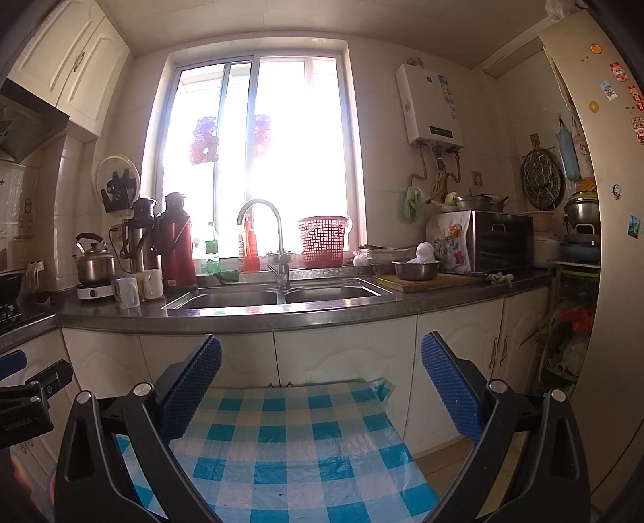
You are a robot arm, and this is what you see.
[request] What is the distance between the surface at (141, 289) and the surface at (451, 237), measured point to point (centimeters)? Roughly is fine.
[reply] 125 cm
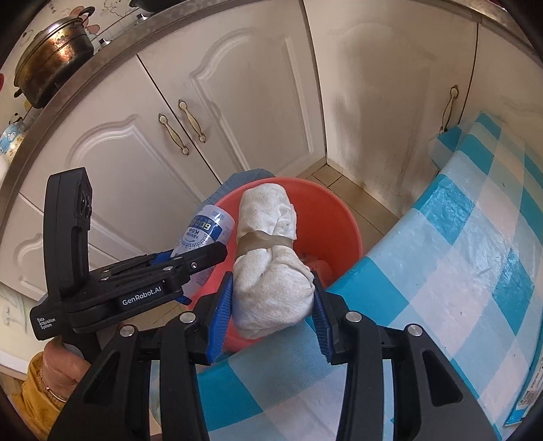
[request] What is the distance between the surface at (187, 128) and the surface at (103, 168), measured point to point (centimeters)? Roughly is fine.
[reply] 22 cm
